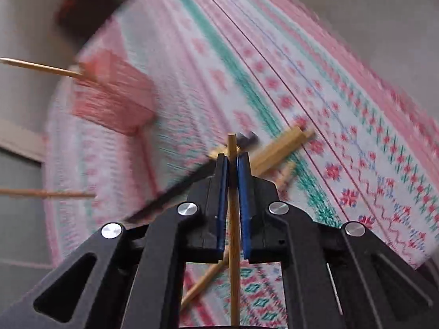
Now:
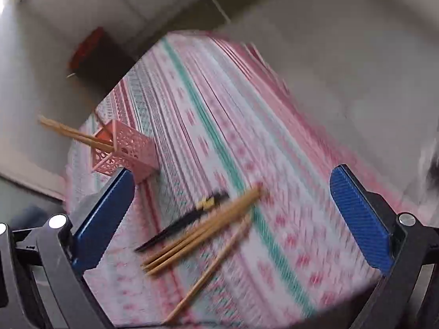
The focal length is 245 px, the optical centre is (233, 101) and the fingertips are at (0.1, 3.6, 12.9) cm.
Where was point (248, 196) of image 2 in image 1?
[285, 140]
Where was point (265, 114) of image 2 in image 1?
[301, 40]
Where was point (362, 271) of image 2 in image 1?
[435, 232]
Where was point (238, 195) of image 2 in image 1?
[272, 139]
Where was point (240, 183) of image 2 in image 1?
[273, 124]
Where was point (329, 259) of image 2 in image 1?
[397, 220]
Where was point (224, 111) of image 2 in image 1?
[246, 38]
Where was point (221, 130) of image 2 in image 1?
[243, 59]
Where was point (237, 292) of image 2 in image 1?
[273, 273]
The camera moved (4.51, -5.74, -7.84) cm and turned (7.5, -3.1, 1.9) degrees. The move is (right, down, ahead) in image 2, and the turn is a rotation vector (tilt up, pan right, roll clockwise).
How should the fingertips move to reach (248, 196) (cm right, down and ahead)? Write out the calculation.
Match in image 1: (285, 140)
Lens distortion: small
With the camera's turn undone = (285, 140) rotated by (-7.5, 3.1, -1.9) degrees = (303, 172)
Shift in x = 303 - 248 = 55 px
Pixels from centre = 303 - 233 = 70 px
Depth = (focal length × move right - pixels from centre × move ahead) / shift = (245 × 4.51 - 70 × (-7.84)) / 55 = (1104.95 - (-548.8)) / 55 = 1653.75 / 55 = 30.1 cm
Right of the camera ≈ 2.0 cm
Down from the camera ≈ 12.2 cm
Offset = (right, down, depth) - fingertips = (2.0, 12.2, 30.1) - (0.1, 3.6, 12.9) = (1.9, 8.6, 17.2) cm
Between the fingers? no
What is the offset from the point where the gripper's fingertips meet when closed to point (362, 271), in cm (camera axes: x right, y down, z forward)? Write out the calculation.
Match in image 1: (435, 232)
Lens distortion: too large to triangulate
Depth ≈ 18.3 cm
Right of the camera ≈ 13.6 cm
Down from the camera ≈ 17.9 cm
Offset = (right, down, depth) - fingertips = (13.6, 17.9, 18.3) - (0.1, 3.6, 12.9) = (13.5, 14.3, 5.4) cm
Between the fingers? no
